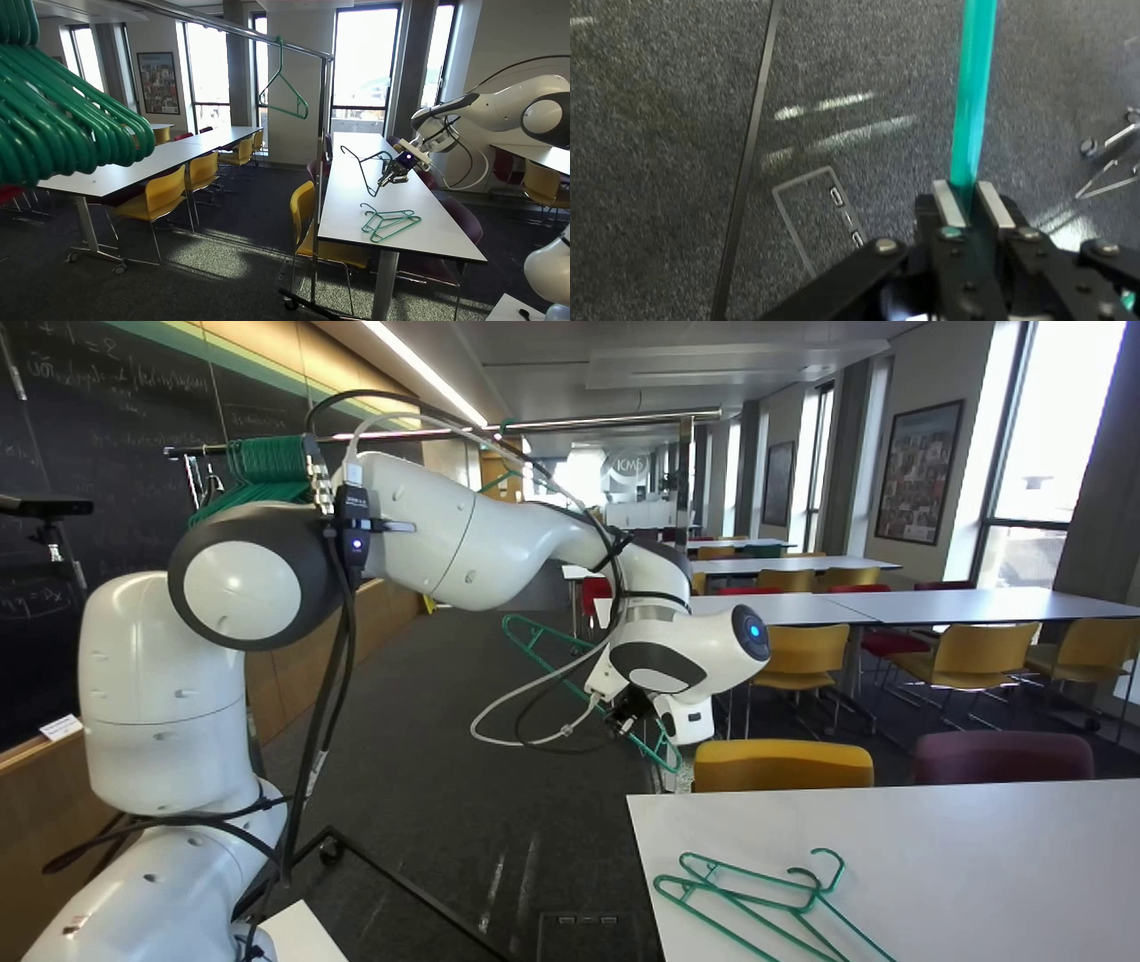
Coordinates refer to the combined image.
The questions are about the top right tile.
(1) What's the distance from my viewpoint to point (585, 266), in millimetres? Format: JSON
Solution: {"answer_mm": 1036}
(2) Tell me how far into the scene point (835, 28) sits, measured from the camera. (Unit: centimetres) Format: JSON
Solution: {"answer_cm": 162.3}
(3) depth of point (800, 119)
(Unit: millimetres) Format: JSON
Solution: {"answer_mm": 1425}
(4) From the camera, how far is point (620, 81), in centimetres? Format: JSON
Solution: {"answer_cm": 121.5}
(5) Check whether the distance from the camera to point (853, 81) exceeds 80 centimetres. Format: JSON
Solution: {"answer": true}
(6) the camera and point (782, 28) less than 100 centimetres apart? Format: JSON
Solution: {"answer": false}
